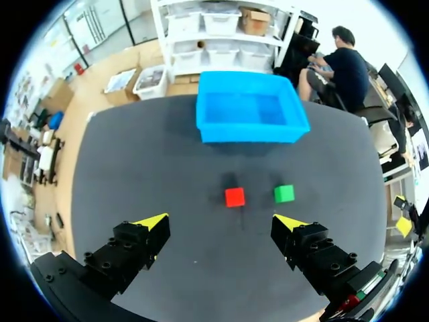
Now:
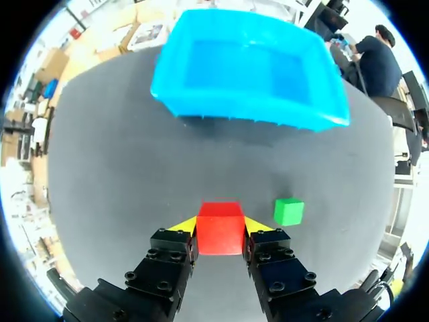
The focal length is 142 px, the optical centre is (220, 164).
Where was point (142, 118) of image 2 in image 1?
[179, 143]
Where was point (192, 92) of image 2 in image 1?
[219, 124]
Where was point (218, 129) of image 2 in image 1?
[231, 149]
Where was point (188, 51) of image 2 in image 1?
[204, 100]
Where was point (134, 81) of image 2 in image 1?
[168, 119]
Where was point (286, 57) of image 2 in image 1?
[267, 97]
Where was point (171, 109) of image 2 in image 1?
[202, 137]
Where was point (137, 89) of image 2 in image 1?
[171, 124]
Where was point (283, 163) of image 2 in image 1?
[274, 165]
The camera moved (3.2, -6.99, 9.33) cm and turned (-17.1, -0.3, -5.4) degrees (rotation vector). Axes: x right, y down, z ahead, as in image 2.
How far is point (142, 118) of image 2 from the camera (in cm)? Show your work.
In image 1: (179, 143)
Lens distortion: too large to triangulate
Depth by eye ≈ 17.1 cm
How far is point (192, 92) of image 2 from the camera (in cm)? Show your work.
In image 1: (219, 124)
Lens distortion: too large to triangulate
Depth by eye ≈ 10.5 cm
